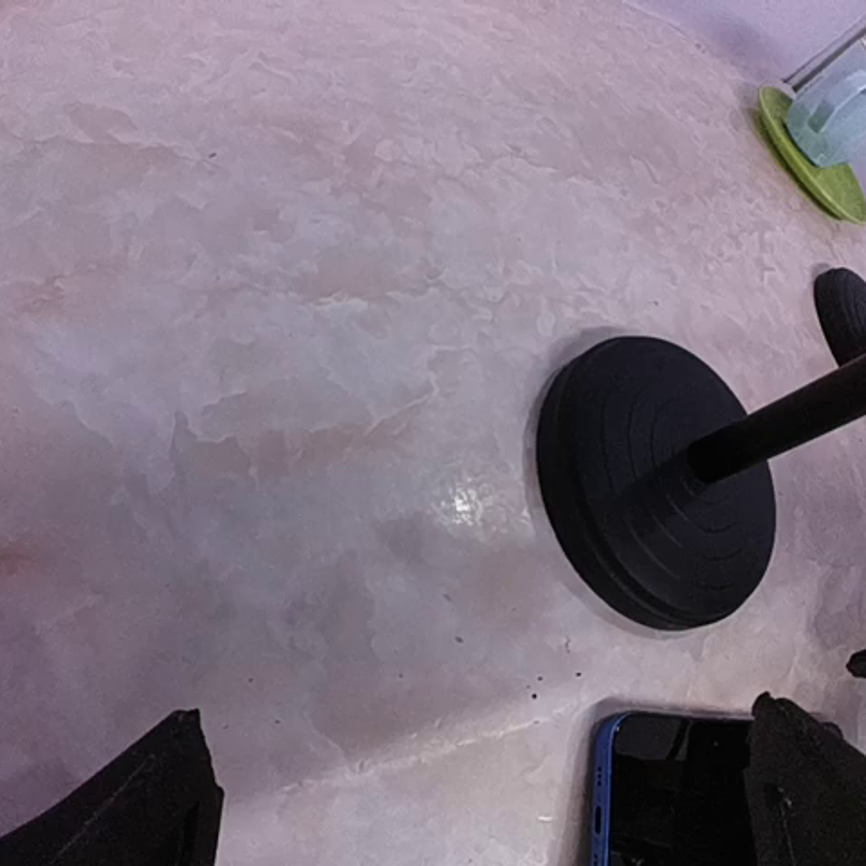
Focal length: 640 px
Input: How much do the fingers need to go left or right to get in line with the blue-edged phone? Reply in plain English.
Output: Estimate: 64 millimetres right.
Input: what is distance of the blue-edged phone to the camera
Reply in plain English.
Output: Maybe 178 millimetres.
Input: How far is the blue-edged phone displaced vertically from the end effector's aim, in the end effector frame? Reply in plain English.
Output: Moving 99 millimetres down aligns it.
